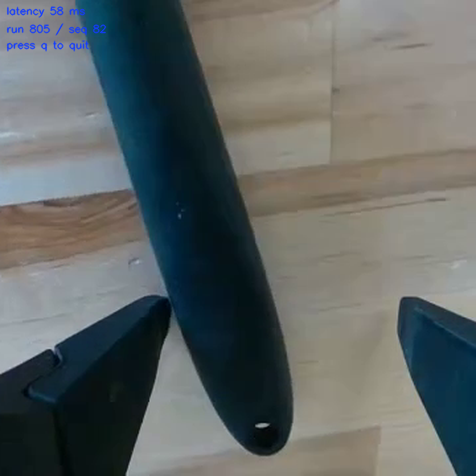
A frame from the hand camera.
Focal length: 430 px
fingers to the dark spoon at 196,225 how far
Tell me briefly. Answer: About 1.4 inches.
